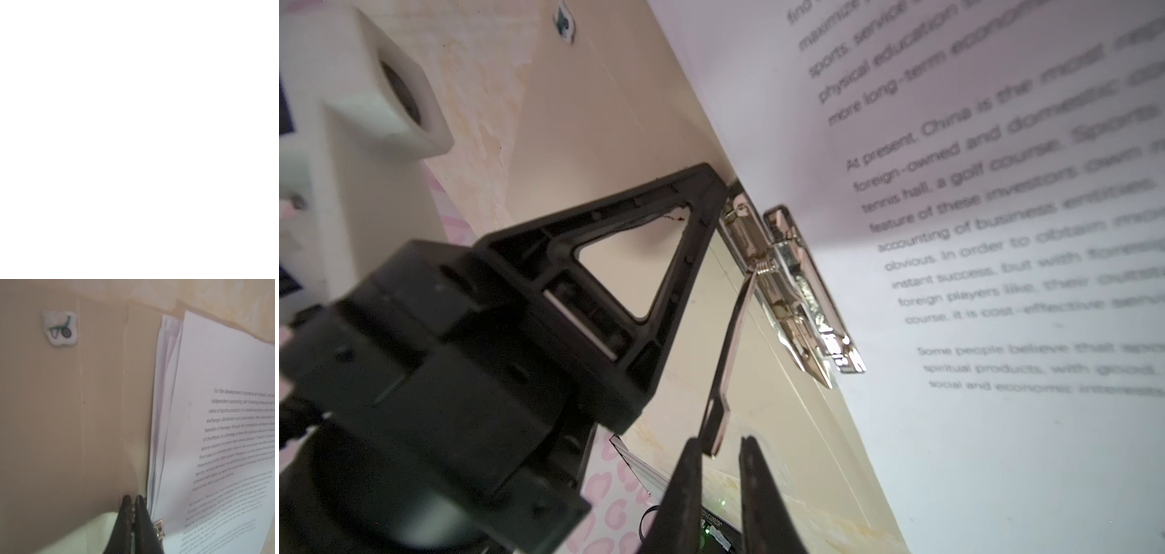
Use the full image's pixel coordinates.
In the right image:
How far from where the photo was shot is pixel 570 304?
94 mm

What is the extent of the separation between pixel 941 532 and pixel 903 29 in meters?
0.203

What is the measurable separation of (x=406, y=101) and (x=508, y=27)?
0.290 ft

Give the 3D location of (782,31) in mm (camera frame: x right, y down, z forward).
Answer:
(17, -64, 86)

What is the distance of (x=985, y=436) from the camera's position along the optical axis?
0.366 feet

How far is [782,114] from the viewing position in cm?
9.6

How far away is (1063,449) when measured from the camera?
0.097 metres

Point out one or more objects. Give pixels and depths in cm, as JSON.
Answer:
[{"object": "metal clip", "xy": [794, 282], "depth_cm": 12.8}, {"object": "files", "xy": [997, 241], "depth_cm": 8.1}]

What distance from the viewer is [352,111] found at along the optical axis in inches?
3.33

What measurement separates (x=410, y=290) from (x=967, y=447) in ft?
0.579

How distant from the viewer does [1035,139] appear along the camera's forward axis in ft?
0.220

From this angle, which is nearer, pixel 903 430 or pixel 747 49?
pixel 747 49

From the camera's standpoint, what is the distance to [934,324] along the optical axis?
0.336ft

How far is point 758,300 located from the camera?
0.482ft

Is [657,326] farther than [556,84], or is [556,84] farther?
[556,84]

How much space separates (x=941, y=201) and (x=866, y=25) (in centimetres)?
4.6

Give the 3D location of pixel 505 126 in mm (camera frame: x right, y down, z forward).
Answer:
(-153, -102, 222)

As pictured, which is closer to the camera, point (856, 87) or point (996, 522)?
point (856, 87)
